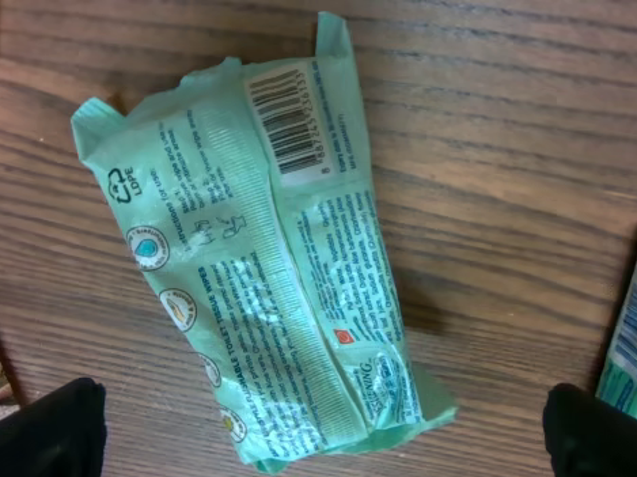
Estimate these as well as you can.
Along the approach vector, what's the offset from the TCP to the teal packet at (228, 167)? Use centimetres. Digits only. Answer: 3.5
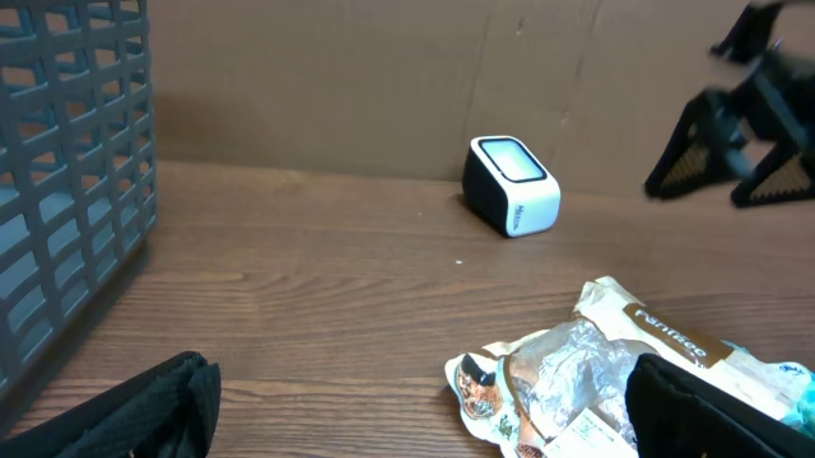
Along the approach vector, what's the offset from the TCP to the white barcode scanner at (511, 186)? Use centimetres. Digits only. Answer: 39.6
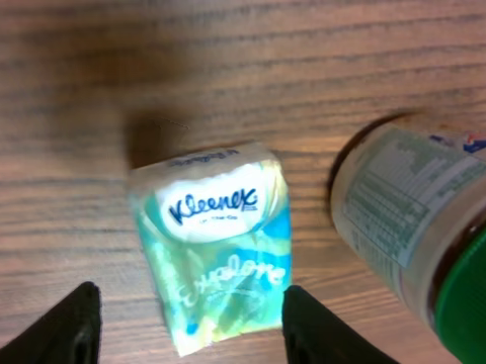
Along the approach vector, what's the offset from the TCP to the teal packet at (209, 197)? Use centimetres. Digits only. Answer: 2.3
